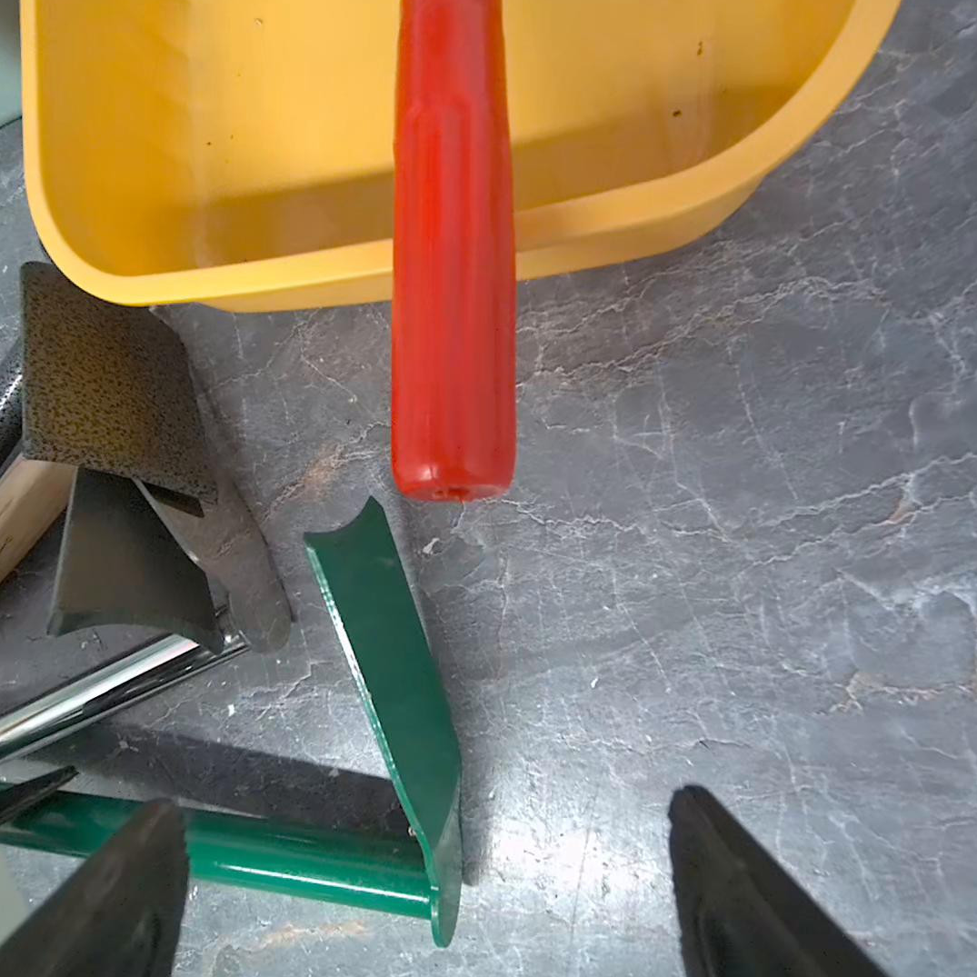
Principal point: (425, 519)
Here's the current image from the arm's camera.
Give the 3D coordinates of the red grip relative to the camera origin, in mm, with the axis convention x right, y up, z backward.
(6, 47, -125)
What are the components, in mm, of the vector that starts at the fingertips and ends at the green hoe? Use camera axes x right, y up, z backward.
(-10, -2, -108)
